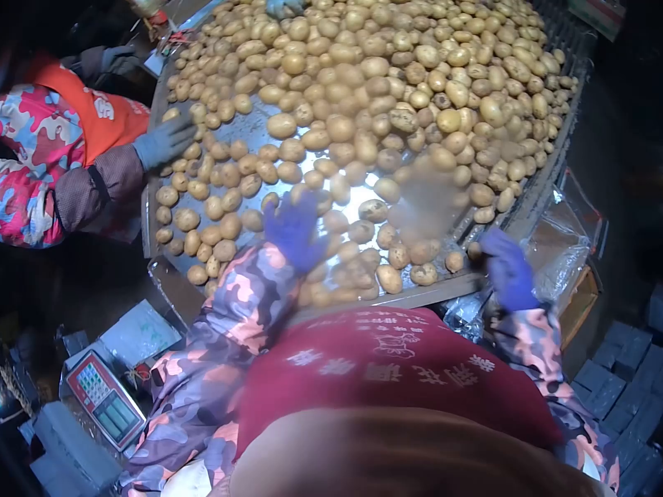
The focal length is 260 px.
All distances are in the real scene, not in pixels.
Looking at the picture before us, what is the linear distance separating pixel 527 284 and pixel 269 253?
1.294 feet

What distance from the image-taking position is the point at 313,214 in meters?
0.455

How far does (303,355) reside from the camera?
0.208 metres

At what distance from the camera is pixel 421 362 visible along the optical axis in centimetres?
18.5

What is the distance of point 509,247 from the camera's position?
0.323m

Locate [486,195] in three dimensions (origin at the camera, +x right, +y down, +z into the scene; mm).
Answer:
(313, -110, 444)

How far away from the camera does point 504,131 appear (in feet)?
1.371

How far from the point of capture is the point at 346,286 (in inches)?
19.00

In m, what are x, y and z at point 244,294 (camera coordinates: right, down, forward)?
(-0.120, 0.063, 0.335)

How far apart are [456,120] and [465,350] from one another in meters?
0.406

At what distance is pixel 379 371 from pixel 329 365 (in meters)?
0.040

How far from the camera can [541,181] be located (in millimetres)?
428

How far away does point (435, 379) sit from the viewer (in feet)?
0.519

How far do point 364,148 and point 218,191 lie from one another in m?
0.322

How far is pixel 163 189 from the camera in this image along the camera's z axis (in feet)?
1.594

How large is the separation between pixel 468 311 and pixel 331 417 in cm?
46.4

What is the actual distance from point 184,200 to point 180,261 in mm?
142

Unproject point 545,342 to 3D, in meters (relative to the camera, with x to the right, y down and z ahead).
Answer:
(0.320, 0.141, 0.263)
